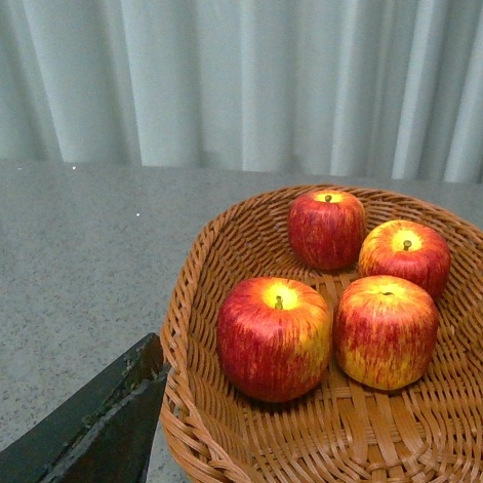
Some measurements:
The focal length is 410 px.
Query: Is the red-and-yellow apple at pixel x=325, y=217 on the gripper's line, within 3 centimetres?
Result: nope
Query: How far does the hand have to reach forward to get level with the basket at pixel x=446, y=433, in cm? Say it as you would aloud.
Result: seven centimetres
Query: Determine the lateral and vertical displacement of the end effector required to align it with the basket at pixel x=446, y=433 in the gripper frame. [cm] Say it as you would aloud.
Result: eight centimetres to the right, fourteen centimetres down
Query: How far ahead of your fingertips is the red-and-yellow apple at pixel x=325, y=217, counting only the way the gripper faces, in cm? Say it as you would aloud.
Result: twenty-three centimetres
